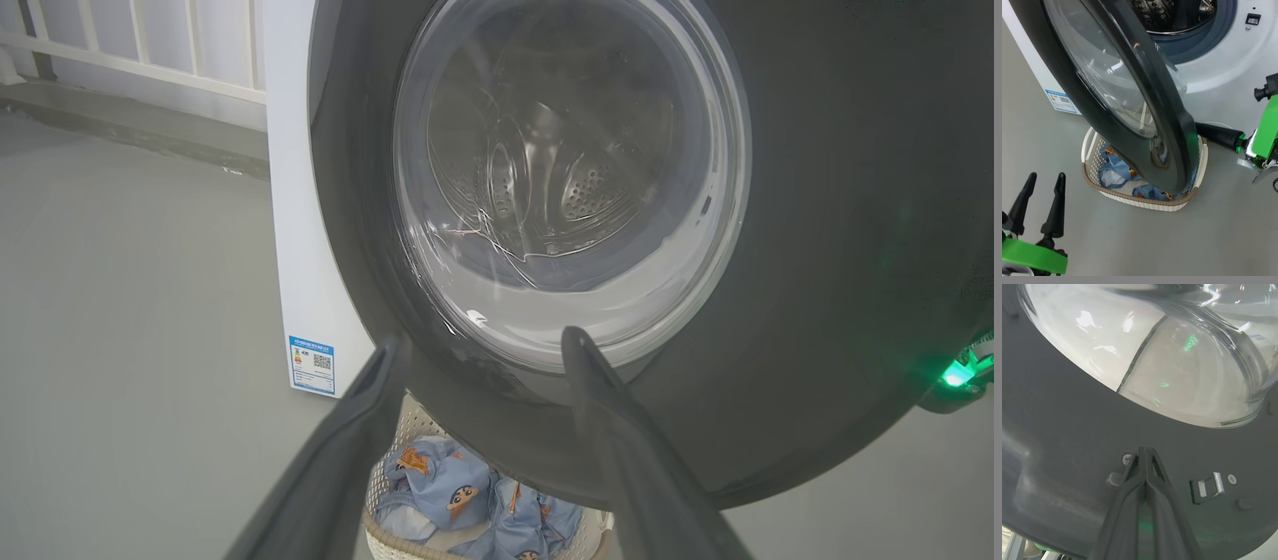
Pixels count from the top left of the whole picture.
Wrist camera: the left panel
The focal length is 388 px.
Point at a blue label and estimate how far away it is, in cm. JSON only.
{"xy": [311, 364], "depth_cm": 57.8}
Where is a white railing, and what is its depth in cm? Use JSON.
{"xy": [140, 64], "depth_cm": 117.8}
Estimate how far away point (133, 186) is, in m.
1.036
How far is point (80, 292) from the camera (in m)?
0.686
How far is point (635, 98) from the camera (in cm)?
38.6
